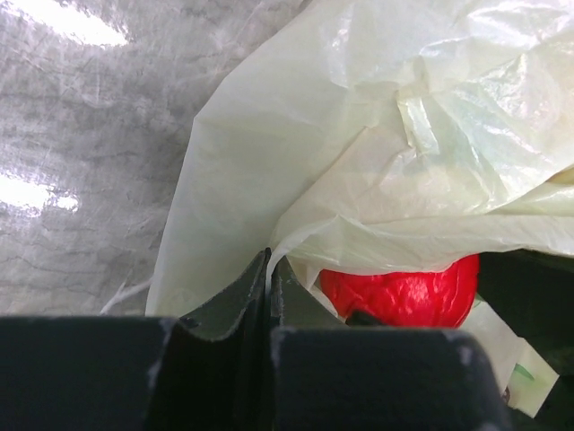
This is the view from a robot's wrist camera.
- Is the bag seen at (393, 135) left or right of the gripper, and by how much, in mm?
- right 54 mm
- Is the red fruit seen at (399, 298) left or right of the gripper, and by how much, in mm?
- right 51 mm
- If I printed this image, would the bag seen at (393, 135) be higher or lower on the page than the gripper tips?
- higher
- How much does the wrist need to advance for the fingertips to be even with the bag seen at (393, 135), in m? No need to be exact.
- 0.05 m
